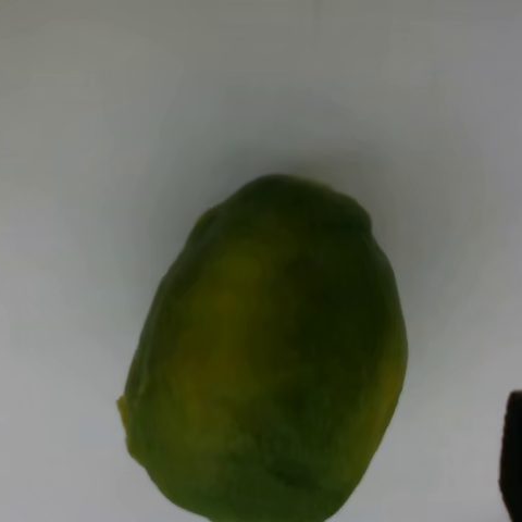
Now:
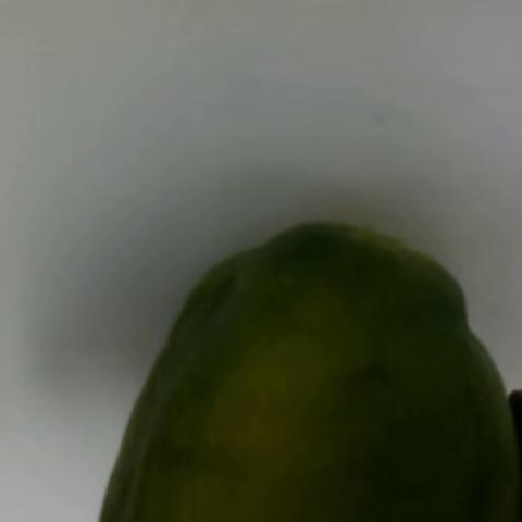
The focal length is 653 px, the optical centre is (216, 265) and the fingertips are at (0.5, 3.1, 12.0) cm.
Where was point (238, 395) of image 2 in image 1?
[211, 278]
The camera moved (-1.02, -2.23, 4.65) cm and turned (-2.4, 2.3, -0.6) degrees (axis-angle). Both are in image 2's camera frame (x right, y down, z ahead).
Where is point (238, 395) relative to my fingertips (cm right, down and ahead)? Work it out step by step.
Match in image 1: (211, 278)
Lens distortion: small
With the camera's turn undone = (211, 278) rotated by (2.4, -2.3, 0.6) degrees = (185, 250)
Shift in y = 250 - 395 = -145 px
Pixels from centre = 250 - 265 = -15 px
Depth = (focal length * move down - pixels from centre * move ahead) / shift = (653 * (-2.23) - (-15) * 4.65) / (-145) = (-1456.19 - (-69.75)) / (-145) = -1386.44 / (-145) = 9.6 cm
Right of the camera = (x - centre x) * depth / focal length = (238 - 216) * 9.6 / 653 = 0.3 cm
Down from the camera = (y - centre y) * depth / focal length = (395 - 265) * 9.6 / 653 = 1.9 cm
Offset = (right, down, depth) - fingertips = (0.3, 1.9, 9.6) - (0.5, 3.1, 12.0) = (-0.2, -1.2, -2.4) cm
Between the fingers? no
